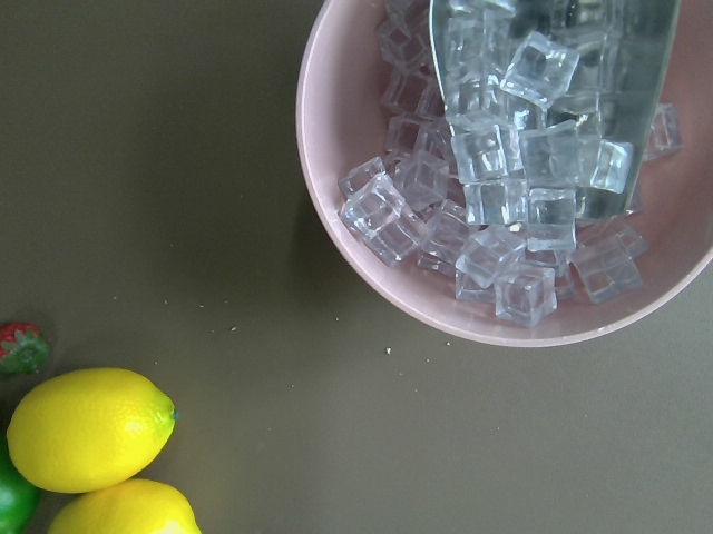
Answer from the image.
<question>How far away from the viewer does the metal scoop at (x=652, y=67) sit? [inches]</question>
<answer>8.3 in</answer>
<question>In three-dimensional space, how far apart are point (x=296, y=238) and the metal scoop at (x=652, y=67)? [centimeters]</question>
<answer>20.2 cm</answer>
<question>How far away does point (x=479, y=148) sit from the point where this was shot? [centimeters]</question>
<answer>22.8 cm</answer>
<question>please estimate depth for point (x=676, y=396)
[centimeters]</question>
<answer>31.1 cm</answer>
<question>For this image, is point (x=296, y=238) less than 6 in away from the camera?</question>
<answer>No</answer>
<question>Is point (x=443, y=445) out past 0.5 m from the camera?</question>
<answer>No</answer>
